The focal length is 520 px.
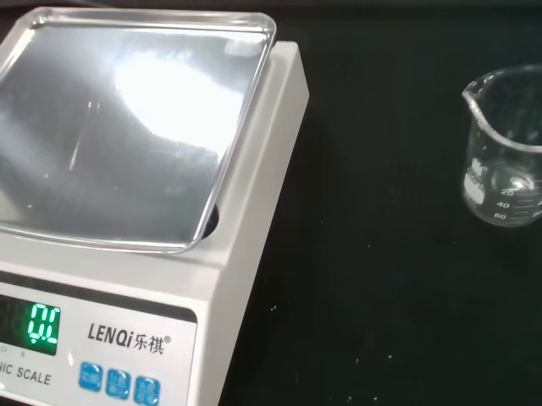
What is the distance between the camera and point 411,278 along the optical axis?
11.36 inches

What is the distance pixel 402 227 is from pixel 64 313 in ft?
0.627

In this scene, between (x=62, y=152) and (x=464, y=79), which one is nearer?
(x=62, y=152)

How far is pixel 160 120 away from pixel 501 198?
0.187 m

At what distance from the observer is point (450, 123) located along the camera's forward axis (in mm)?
337

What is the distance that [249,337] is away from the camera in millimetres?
288

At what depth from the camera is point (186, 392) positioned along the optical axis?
0.801ft

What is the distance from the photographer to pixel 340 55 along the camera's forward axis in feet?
1.268

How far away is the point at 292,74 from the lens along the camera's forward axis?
0.320 meters

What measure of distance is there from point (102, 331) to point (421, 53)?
28.0cm

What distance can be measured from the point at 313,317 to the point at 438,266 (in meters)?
0.075

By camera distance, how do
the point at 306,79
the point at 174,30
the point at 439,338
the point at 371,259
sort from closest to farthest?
1. the point at 439,338
2. the point at 371,259
3. the point at 174,30
4. the point at 306,79

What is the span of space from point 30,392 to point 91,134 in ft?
0.461

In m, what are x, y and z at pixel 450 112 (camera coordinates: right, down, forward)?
(0.116, -0.060, 0.341)

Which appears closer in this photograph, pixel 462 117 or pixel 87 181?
pixel 87 181

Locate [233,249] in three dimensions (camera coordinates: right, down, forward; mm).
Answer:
(-20, 23, 261)

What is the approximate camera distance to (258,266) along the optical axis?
1.016 feet

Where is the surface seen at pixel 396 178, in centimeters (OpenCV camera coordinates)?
(7.7, -1.6, 32.3)

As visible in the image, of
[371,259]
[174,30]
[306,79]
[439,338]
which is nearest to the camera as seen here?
[439,338]

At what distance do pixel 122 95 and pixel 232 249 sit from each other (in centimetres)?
11.8

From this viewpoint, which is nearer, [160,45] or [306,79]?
[160,45]

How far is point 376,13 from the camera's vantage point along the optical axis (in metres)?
0.402

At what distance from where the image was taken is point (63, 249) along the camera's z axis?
271mm
